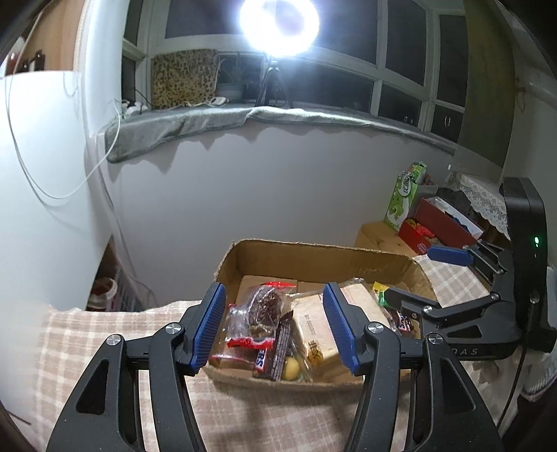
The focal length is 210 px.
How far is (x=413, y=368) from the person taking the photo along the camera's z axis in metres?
0.061

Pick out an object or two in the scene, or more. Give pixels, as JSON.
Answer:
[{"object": "checked tablecloth", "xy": [104, 333]}, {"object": "bright ring light", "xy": [278, 24]}]

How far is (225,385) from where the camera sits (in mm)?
176

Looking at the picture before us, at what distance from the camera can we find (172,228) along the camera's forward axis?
0.623m

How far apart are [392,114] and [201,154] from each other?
168.3 centimetres

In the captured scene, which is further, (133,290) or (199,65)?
(199,65)

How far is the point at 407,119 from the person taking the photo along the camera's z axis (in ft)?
4.858

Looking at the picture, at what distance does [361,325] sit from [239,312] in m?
0.139

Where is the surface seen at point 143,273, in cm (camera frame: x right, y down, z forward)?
(-48.7, 15.6, 67.8)

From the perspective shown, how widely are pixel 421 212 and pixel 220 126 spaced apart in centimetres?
82.4

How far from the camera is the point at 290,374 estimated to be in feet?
0.554

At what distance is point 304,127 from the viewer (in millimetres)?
572

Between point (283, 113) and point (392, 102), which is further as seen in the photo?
point (392, 102)

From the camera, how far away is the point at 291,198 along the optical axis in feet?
2.287

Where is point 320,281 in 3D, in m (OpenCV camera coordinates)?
(0.065, 0.072, 0.297)

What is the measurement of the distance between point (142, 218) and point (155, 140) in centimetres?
24.9

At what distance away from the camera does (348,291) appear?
0.769 ft

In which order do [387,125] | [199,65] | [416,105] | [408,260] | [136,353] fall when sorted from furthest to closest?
1. [416,105]
2. [199,65]
3. [387,125]
4. [408,260]
5. [136,353]
